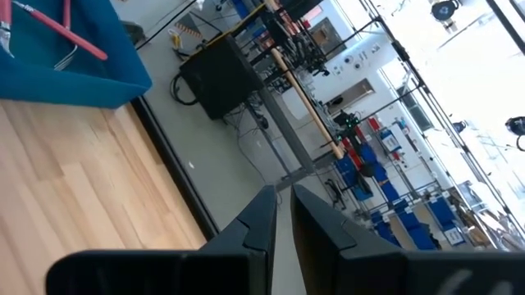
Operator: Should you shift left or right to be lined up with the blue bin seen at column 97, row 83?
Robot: Easy: left.
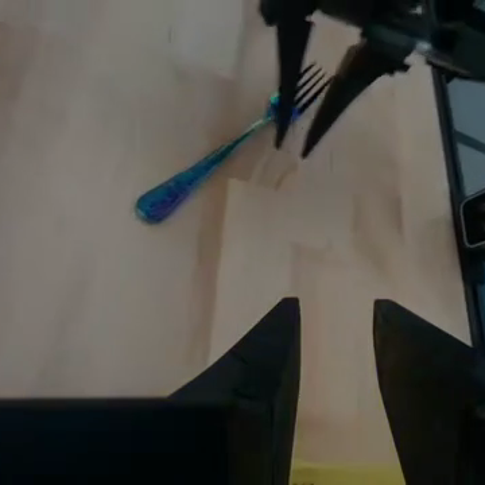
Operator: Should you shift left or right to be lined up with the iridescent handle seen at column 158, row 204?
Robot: Easy: left.
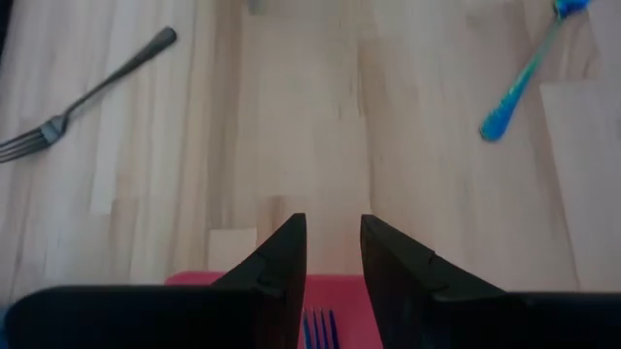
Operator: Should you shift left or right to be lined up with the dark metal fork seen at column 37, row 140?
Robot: Easy: left.
